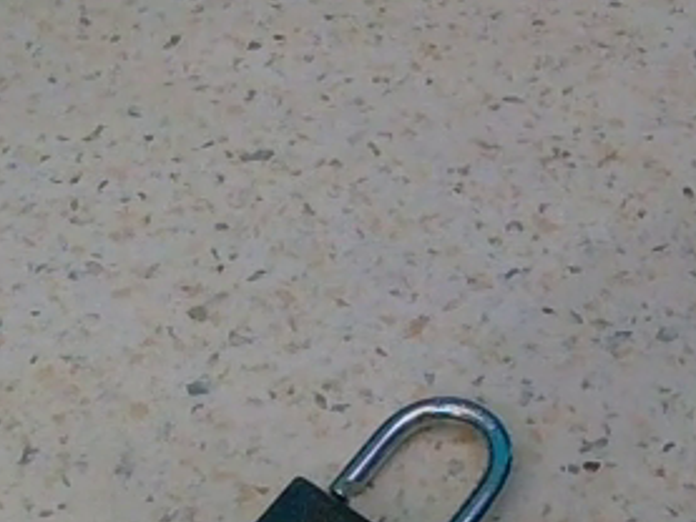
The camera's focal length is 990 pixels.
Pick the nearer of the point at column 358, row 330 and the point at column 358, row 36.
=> The point at column 358, row 330, I think.
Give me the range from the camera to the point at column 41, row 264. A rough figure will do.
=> Depth: 21cm.
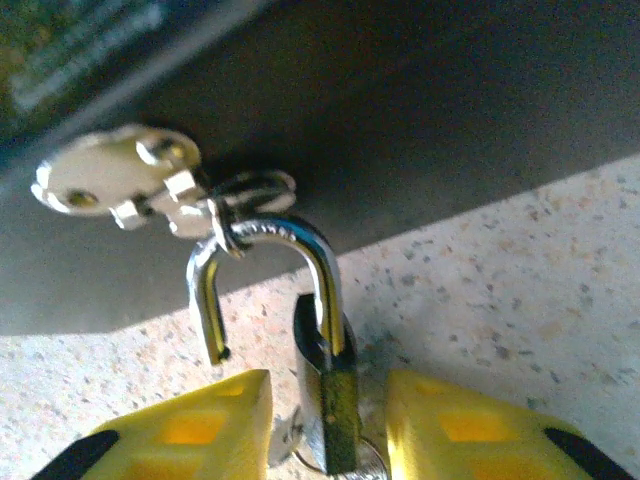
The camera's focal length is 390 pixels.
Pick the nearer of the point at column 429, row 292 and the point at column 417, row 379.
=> The point at column 417, row 379, I think.
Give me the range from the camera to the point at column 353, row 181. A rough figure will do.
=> Depth: 7cm.
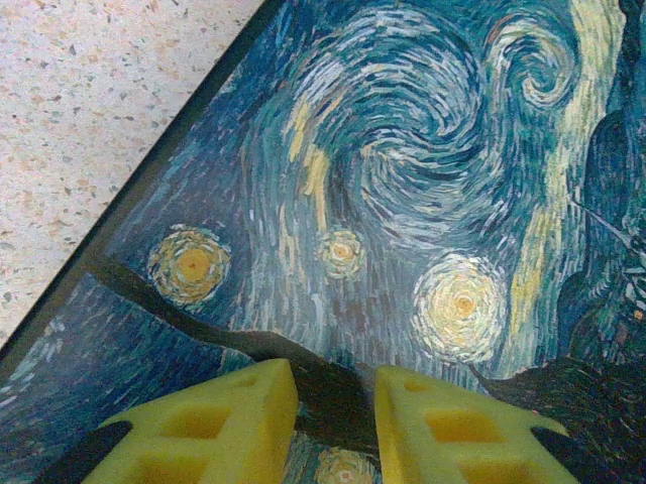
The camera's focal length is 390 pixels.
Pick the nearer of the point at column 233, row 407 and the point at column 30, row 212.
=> The point at column 233, row 407, I think.
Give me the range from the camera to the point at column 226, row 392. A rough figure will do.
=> Depth: 7cm.
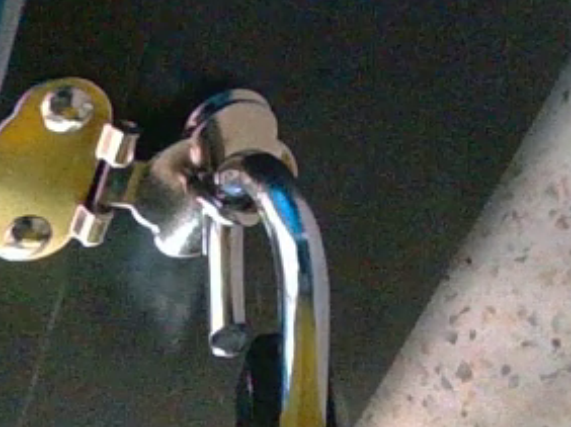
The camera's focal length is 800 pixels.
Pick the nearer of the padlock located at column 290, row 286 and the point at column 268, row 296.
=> The padlock located at column 290, row 286, I think.
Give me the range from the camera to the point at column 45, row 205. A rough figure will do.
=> Depth: 9cm.
